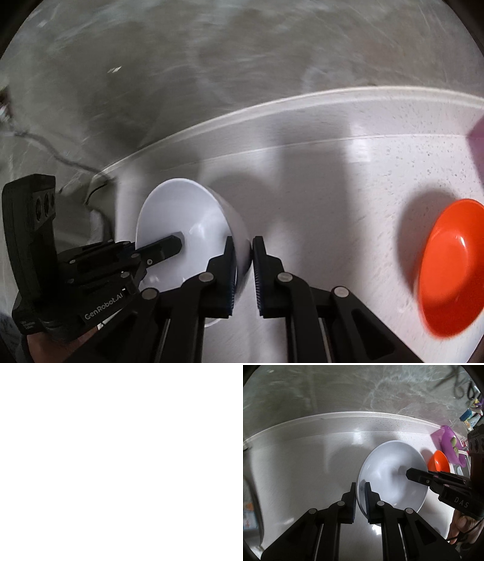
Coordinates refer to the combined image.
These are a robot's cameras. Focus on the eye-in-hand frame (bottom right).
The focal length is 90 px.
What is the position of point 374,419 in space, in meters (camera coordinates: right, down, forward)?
(0.030, -0.091, 0.184)

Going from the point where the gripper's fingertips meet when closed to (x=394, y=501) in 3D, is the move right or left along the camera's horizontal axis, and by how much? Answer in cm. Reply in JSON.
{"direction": "right", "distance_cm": 5.5}

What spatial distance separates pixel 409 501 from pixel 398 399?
0.193m

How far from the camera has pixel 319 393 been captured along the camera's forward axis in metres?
0.109

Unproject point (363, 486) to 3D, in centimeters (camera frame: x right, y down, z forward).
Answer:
(0.3, 3.1, 11.1)

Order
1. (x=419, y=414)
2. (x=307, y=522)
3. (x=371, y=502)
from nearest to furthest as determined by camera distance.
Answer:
(x=307, y=522) < (x=371, y=502) < (x=419, y=414)

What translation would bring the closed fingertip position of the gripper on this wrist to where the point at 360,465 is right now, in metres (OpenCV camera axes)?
(-0.001, -0.026, 0.067)

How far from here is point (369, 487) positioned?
0.100m

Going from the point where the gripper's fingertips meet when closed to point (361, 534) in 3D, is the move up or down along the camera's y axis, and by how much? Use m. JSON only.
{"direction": "down", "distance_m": 0.111}

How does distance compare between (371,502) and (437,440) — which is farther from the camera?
(437,440)

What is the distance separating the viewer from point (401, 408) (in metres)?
0.171

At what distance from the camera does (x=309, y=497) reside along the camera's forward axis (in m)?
0.154

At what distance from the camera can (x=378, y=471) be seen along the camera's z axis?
130mm

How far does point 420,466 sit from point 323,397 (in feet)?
0.633

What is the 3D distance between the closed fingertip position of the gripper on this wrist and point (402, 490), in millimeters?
71

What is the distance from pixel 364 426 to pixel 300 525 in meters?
0.206

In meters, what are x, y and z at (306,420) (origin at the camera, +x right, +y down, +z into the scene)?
(-0.106, -0.080, 0.147)

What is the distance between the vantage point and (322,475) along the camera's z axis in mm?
174

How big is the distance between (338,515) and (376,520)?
0.030 meters

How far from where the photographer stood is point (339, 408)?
151 mm

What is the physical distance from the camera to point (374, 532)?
0.148 m

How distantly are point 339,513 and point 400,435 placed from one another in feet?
0.863

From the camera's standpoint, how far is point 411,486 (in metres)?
0.134

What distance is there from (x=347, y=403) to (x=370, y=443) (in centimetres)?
11.0

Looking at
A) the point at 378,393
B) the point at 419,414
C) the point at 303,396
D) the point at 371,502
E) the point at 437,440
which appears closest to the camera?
the point at 371,502

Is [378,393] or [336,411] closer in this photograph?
[378,393]

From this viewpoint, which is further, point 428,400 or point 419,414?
point 419,414
